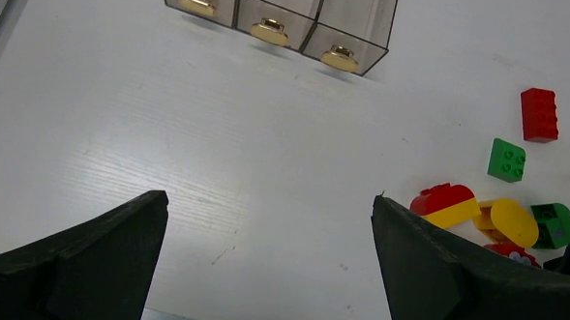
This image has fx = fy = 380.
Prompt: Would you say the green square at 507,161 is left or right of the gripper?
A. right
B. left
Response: A.

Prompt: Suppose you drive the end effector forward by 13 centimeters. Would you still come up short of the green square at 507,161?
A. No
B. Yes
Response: B.

